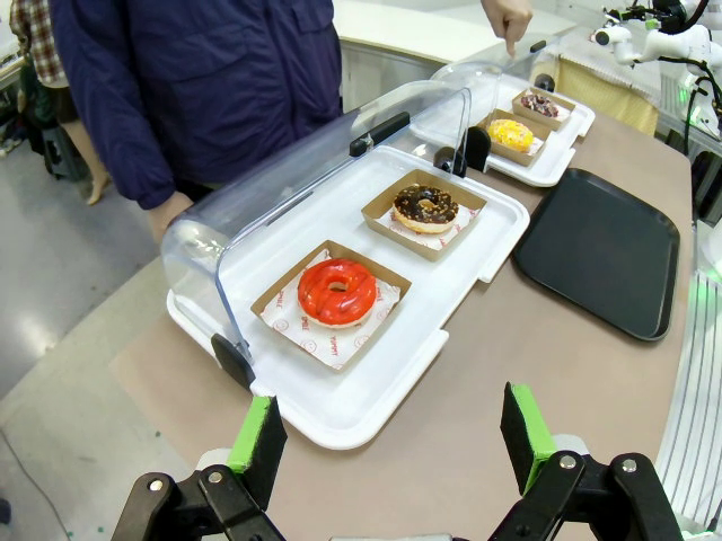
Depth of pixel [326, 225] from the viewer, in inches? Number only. 23.0
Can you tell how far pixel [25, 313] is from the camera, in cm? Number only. 148.7
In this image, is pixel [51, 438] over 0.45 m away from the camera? yes
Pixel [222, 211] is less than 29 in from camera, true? yes
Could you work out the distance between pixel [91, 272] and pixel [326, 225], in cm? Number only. 165.0
